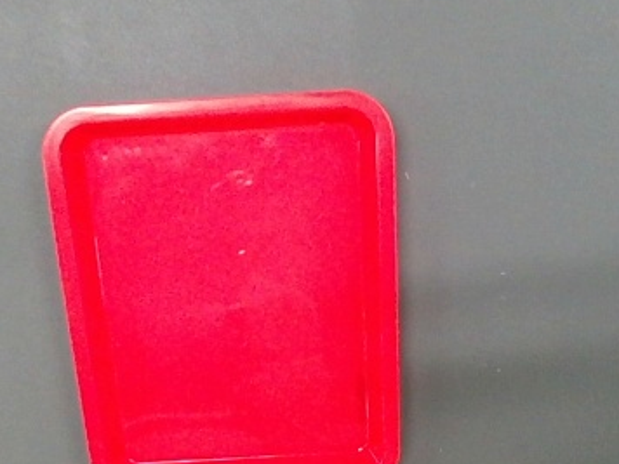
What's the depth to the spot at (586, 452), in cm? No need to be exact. ~60 cm
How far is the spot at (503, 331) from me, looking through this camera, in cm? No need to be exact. ~58 cm
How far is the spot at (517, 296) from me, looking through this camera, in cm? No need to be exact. ~57 cm
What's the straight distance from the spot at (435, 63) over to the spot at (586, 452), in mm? ~369 mm
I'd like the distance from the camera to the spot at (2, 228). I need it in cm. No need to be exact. ~55 cm
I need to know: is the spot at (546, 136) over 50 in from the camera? no
